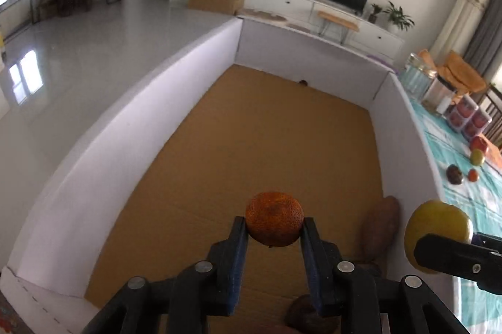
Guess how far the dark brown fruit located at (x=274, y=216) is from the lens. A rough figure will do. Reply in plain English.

About 103 millimetres from the camera.

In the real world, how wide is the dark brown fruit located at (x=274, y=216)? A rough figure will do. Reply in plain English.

Looks like 28 millimetres.

